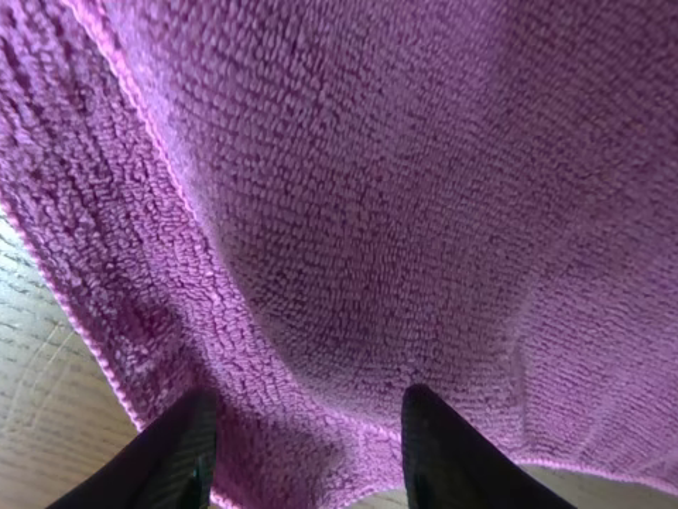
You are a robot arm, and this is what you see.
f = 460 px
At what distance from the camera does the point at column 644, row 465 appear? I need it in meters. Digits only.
0.163

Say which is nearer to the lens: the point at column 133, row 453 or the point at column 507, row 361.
point at column 133, row 453

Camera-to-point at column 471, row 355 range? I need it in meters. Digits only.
0.118

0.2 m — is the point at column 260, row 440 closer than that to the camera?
yes

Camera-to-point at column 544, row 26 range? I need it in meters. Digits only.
0.088

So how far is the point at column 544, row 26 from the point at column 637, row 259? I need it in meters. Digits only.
0.065

